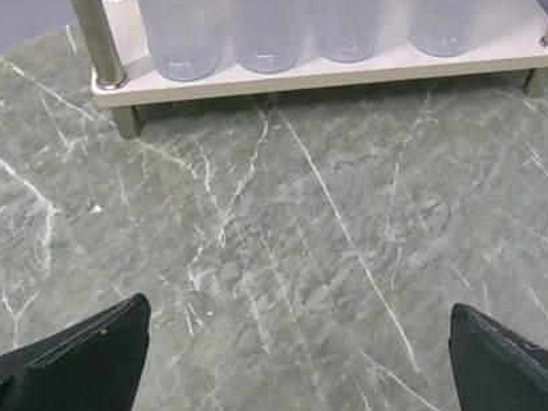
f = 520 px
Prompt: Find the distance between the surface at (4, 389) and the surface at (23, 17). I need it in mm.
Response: Around 679 millimetres.

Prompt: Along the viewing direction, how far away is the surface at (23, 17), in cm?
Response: The camera is 66.3 centimetres from the surface at (23, 17).

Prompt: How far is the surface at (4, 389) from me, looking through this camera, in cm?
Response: About 8.5 centimetres from the camera.

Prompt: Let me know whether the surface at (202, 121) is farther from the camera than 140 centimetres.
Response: nope

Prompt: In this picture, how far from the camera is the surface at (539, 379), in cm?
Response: Around 8.5 centimetres.

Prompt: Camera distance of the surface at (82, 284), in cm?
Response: 45.1 centimetres or so.

